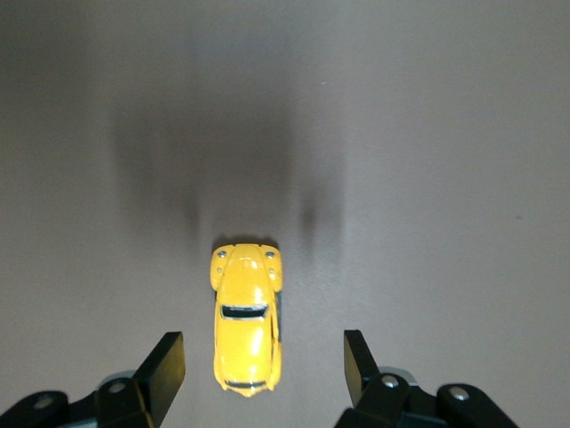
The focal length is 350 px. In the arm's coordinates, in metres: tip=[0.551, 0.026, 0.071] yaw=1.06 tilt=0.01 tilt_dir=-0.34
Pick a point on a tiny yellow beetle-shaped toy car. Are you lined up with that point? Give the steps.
Tiny yellow beetle-shaped toy car: pixel (245, 330)
Where the gripper would land: (267, 311)
Error right in the picture ≈ -0.012 m
Error up in the picture ≈ -0.010 m
Picture right, in the arm's axes = (cos(yaw), sin(yaw)) = (cos(1.06), sin(1.06)) = (0.489, 0.872)
Picture up, in the arm's axes = (-sin(yaw), cos(yaw)) = (-0.872, 0.489)
Move = error right * picture right + error up * picture up = -0.012 * (0.489, 0.872) + (-0.010) * (-0.872, 0.489) = (0.003, -0.015) m
Target = tip + move = (0.551, 0.026) + (0.003, -0.015) = (0.554, 0.011) m
Length of the move = sqrt(0.003^2 + (-0.015)^2) = 0.015 m
Lined up (within 0.02 m)? 0.015 < 0.02, so yes
